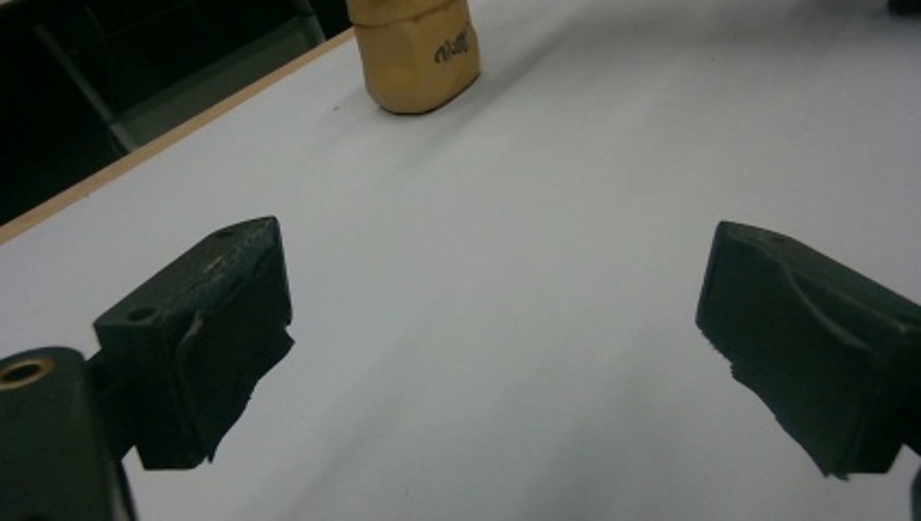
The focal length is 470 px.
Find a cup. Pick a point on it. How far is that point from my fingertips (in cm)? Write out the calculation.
Where the fingertips would meet: at (502, 268), depth ≈ 11.2 cm
Cup: at (420, 55), depth ≈ 29.4 cm
Ahead = object depth − fingertip depth = 29.4 − 11.2 = 18.2 cm
Right of the fingertips ≈ -3.5 cm
Down from the fingertips ≈ -13.0 cm
Straight-line distance = √(ahead² + right² + down²) = √(18.2² + (-3.5)² + (-13.0)²) = 22.6 cm
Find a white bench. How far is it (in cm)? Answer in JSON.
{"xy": [522, 270], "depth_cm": 19.7}
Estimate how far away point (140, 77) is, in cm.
149.2
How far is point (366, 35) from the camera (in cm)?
29.7
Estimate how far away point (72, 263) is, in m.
0.289
